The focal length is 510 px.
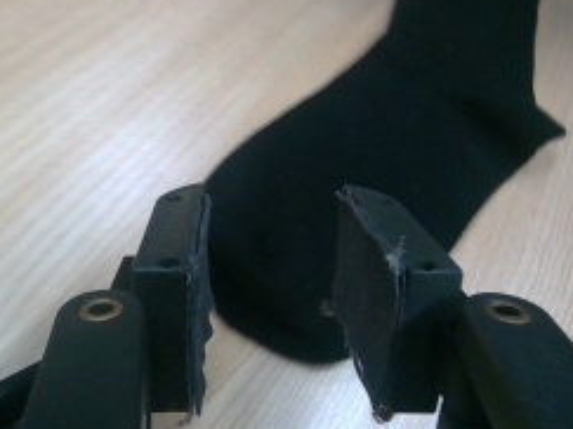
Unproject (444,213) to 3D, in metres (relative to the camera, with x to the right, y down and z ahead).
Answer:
(0.059, 0.000, 0.201)

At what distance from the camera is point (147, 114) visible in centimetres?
18.5

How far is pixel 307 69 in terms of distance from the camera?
0.734ft

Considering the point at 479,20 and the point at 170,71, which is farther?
the point at 479,20

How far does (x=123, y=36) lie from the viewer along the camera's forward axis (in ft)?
0.665

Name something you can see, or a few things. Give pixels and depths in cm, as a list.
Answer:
- sock [385, 152]: 20.8 cm

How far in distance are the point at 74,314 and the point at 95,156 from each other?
112 mm

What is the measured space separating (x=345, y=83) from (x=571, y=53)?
0.485 feet

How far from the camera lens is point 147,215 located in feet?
0.537

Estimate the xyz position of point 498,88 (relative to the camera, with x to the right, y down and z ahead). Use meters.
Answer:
(0.097, -0.059, 0.250)

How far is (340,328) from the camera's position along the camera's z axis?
16.0cm

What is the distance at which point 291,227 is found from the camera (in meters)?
0.177

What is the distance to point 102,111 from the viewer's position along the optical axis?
18.0cm

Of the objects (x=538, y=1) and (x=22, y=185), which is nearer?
(x=22, y=185)

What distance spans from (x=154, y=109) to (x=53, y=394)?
14.8cm

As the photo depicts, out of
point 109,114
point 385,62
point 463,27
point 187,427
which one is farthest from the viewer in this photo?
point 463,27

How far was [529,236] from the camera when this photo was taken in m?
0.210

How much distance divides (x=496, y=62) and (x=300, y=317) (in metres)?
0.178
